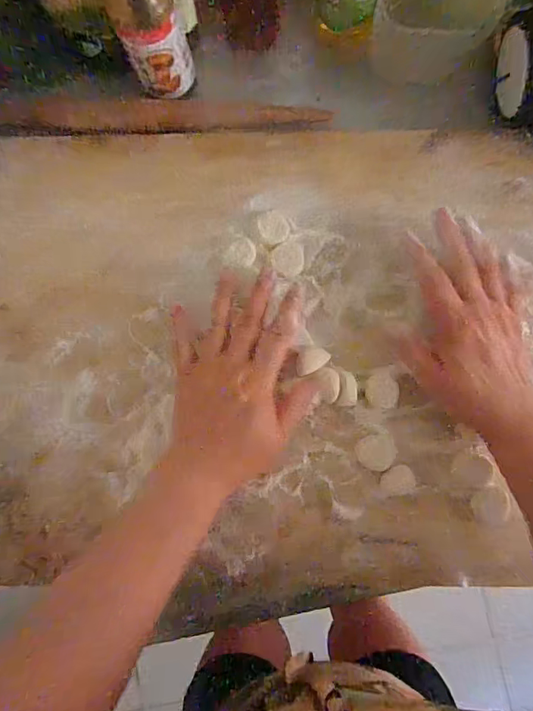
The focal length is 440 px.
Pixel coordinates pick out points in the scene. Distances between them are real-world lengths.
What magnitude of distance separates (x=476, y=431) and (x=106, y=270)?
346 millimetres

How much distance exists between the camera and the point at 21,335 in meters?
0.390

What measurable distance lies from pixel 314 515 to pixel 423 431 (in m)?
0.115

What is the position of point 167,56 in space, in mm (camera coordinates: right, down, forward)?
(-81, -244, 357)

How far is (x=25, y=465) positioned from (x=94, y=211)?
0.748 feet

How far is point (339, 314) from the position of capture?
14.83 inches

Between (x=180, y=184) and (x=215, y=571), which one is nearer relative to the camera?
(x=215, y=571)

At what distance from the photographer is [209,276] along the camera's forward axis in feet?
1.211

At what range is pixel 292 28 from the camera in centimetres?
39.5

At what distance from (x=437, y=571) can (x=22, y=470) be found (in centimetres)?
35.2

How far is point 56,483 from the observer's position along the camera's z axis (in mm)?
368

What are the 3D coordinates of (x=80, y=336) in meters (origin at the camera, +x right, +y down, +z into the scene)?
(-0.163, -0.017, 0.389)

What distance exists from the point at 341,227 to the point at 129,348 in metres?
0.211

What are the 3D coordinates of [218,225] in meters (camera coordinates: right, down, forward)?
(-0.042, -0.113, 0.385)

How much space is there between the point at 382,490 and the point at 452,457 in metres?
0.065

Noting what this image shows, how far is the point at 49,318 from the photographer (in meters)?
0.393

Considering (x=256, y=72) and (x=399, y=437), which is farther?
(x=256, y=72)

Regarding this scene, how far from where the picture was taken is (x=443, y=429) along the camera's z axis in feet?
1.200

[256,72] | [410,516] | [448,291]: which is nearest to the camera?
[448,291]

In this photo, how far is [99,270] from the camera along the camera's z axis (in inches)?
15.54

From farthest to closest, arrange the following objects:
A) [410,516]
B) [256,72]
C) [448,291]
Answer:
[256,72] → [410,516] → [448,291]

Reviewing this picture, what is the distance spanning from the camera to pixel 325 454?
1.218 feet

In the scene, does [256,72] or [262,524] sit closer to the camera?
[262,524]
